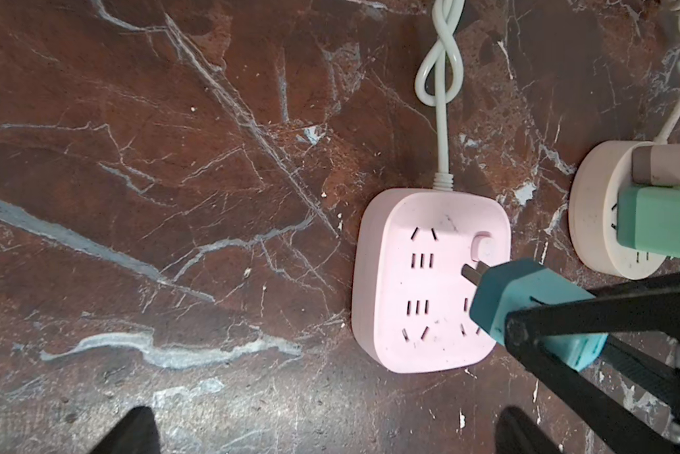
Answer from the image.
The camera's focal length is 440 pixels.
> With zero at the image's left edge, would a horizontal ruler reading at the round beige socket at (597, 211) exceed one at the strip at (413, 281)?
yes
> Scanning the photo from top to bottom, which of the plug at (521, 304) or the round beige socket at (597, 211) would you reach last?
the plug
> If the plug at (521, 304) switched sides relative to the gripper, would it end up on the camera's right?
no
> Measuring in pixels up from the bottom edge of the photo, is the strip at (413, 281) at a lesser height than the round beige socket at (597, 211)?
yes
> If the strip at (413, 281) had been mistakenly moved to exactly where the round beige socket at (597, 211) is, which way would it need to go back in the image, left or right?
left
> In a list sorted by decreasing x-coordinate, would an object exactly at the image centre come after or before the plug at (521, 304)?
after
